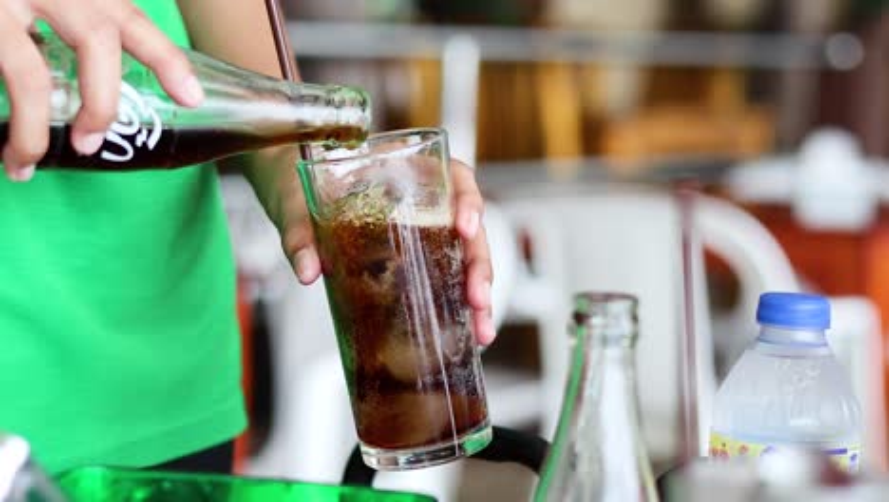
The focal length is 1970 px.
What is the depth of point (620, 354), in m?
0.75
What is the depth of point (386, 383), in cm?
83.8
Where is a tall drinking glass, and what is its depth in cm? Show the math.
Location: (397, 297)
Endpoints: (371, 137), (428, 464)
Span in the image = √((428 - 371)² + (464 - 137)²) = 332 px
Physical span ≈ 14.1 cm
Depth = focal length · physical span / span in the image = 1970 · 14.1 / 332 = 83.7 cm
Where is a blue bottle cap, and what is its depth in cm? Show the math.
Location: (794, 310)
Endpoints: (756, 308), (829, 312)
Span in the image = √((829 - 756)² + (312 - 308)²) = 73 px
Physical span ≈ 3.0 cm
Depth = focal length · physical span / span in the image = 1970 · 3.0 / 73 = 81.0 cm
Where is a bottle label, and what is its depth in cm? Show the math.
Location: (762, 449)
Endpoints: (711, 445), (859, 459)
Span in the image = √((859 - 711)² + (459 - 445)²) = 149 px
Physical span ≈ 6.2 cm
Depth = focal length · physical span / span in the image = 1970 · 6.2 / 149 = 82.0 cm
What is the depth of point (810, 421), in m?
0.84
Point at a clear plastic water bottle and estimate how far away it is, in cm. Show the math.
Location: (789, 388)
Endpoints: (783, 445), (796, 293)
Span in the image = √((796 - 783)² + (445 - 293)²) = 153 px
Physical span ≈ 6.5 cm
Depth = focal length · physical span / span in the image = 1970 · 6.5 / 153 = 83.7 cm
